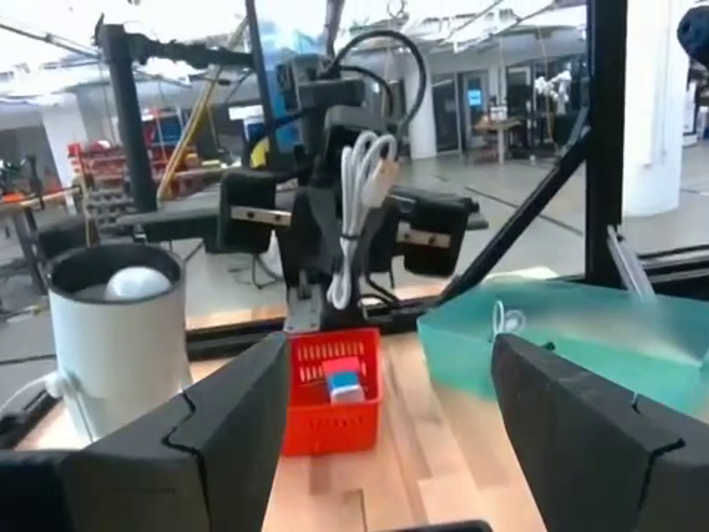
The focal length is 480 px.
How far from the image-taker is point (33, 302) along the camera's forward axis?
3.500 meters

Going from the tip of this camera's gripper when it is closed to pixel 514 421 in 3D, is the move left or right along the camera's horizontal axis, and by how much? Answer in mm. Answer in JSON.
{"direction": "right", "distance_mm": 22}

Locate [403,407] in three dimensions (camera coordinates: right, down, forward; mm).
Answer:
(49, 141, 478)

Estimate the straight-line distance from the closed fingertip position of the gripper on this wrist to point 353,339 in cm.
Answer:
42.2

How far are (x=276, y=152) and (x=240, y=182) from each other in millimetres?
645

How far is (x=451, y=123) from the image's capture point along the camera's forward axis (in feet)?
14.294

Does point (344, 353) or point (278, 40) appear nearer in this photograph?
point (344, 353)

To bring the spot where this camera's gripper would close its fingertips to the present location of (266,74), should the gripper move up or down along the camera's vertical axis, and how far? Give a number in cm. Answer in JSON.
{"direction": "up", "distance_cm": 37.9}

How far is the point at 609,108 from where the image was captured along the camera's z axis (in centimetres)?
57.7

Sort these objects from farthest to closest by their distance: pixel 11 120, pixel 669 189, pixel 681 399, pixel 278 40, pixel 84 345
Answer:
1. pixel 11 120
2. pixel 669 189
3. pixel 278 40
4. pixel 681 399
5. pixel 84 345

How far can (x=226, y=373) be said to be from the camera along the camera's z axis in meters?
0.082

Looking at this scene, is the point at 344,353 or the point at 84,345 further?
the point at 344,353

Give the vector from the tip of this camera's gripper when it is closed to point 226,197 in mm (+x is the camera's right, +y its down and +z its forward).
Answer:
(-103, -70, 240)

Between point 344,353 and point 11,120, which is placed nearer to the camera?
point 344,353

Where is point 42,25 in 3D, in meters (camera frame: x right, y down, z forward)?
(-2.598, -1.996, 3.926)

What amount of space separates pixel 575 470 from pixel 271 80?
928 millimetres

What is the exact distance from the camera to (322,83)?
0.400 meters

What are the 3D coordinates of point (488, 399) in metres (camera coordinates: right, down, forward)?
(0.131, 0.132, 0.470)

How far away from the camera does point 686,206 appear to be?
371.5 centimetres

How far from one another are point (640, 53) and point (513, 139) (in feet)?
4.232

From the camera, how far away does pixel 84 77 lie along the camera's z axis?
411.1cm

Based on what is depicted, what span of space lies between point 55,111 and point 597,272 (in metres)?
4.701

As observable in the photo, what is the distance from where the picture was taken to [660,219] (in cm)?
348.5

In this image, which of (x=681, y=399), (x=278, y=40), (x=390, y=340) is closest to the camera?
(x=681, y=399)

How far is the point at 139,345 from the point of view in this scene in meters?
0.374

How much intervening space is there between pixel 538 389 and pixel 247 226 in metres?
0.304

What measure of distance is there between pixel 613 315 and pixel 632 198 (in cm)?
360.4
